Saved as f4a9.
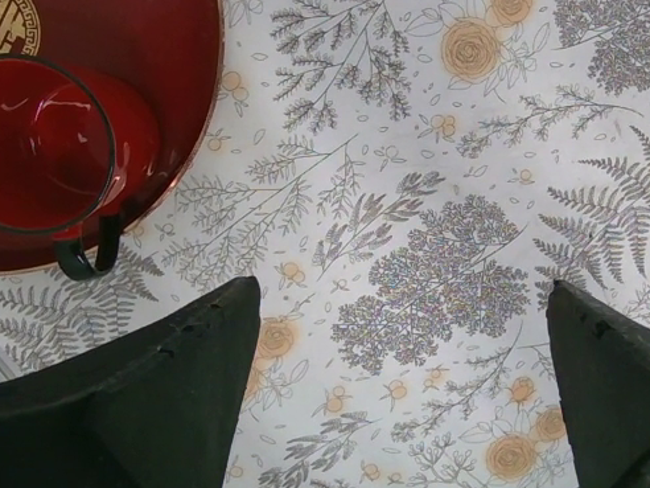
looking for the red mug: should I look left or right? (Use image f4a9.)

left

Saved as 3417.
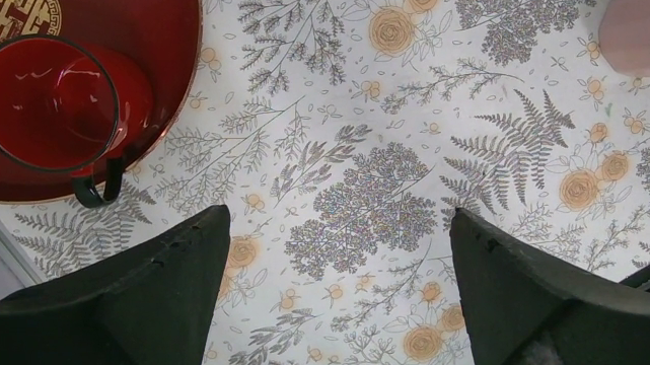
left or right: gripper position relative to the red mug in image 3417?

right

